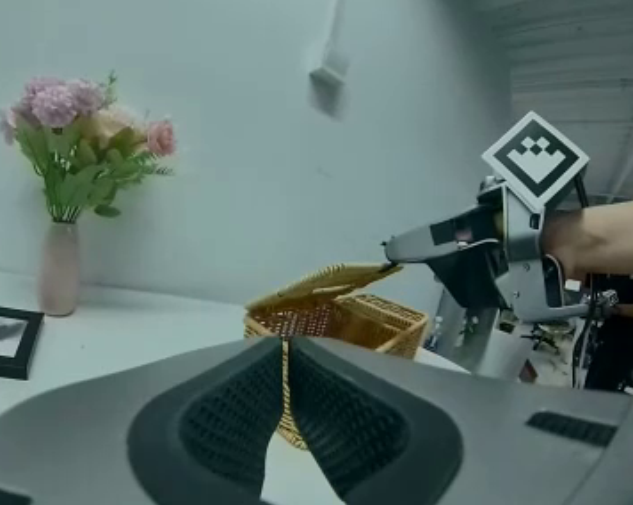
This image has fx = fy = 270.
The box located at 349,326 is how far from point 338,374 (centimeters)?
42.5 cm.

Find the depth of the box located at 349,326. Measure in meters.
0.498 m.

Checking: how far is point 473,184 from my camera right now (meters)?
1.448 m.

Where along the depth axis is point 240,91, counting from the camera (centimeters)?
49.1 cm.

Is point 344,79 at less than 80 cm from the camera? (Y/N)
Y.

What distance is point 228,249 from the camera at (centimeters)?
56.5 cm.

